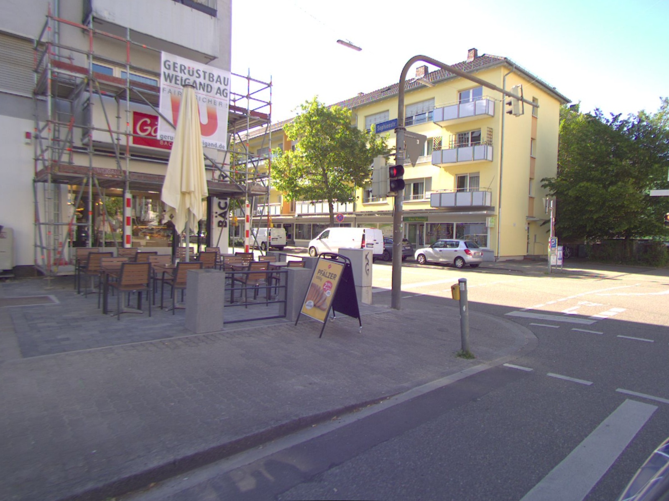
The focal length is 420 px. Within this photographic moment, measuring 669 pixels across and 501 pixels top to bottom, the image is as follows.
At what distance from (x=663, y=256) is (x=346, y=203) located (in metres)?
22.3

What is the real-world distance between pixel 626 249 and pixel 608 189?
8.44 meters

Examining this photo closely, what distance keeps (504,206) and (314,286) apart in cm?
2307

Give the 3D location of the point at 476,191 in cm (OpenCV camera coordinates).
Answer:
(889, -357, 2599)

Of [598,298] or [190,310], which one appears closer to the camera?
[190,310]

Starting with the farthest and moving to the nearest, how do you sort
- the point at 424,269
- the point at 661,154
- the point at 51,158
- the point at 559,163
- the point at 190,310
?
the point at 559,163
the point at 661,154
the point at 424,269
the point at 51,158
the point at 190,310

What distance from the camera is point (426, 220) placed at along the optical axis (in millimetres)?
30053

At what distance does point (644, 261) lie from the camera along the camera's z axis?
83.5ft

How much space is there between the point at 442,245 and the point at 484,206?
5.88 m

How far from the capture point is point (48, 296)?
7725 millimetres

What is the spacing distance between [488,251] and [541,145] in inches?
369

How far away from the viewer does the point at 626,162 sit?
24.4 metres

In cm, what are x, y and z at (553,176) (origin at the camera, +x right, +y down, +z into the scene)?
(1463, -475, 2766)

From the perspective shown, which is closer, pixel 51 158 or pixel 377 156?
pixel 377 156

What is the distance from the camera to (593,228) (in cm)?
2711

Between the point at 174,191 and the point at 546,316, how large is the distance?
7760mm

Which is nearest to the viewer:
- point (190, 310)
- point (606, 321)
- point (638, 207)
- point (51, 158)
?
point (190, 310)

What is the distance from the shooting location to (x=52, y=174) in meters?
8.88

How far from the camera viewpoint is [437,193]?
1092 inches

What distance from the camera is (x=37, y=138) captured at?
10145 millimetres

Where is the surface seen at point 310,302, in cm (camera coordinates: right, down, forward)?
(-38, 77, 643)

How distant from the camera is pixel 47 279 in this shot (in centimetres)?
960

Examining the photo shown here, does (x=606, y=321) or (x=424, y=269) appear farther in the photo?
(x=424, y=269)
